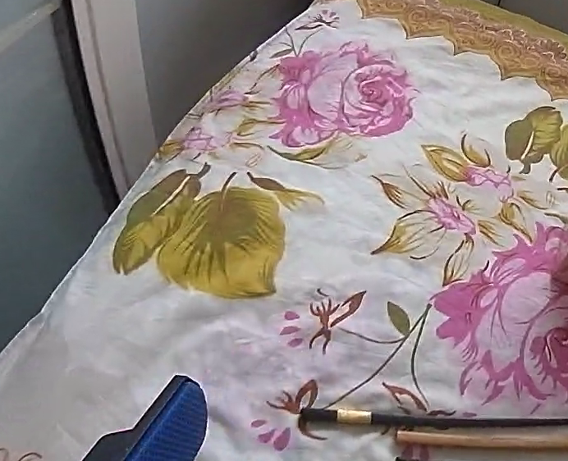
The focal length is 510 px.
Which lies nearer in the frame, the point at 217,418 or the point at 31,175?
the point at 217,418

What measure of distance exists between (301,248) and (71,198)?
27.1 centimetres

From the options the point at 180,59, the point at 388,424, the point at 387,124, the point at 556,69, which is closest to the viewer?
the point at 388,424

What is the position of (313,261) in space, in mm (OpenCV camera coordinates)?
(21, 22, 358)

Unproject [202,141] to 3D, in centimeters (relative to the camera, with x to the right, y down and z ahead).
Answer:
(-7.2, -7.6, 43.1)

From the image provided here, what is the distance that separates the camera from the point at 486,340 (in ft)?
1.042

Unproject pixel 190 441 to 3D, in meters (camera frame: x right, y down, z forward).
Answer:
(-0.023, 0.047, 0.107)

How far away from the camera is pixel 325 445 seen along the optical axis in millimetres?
276

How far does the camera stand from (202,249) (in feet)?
1.173

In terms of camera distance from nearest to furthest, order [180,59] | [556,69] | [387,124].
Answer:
[387,124], [556,69], [180,59]

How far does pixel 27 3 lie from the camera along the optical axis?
13.08 inches

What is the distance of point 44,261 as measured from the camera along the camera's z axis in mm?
483

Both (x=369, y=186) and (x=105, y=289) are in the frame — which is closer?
(x=105, y=289)

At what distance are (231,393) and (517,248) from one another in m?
0.243

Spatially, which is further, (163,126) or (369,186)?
(163,126)

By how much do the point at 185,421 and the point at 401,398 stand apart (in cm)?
21.7

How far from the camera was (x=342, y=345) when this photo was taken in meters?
0.316

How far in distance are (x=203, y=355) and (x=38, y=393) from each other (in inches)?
4.50

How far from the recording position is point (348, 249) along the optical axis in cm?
36.5

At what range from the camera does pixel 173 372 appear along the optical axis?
30.3 centimetres

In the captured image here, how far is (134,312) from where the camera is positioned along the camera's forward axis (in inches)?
12.83

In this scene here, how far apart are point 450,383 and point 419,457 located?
0.055 m

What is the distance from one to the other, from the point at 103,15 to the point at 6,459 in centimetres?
35.0
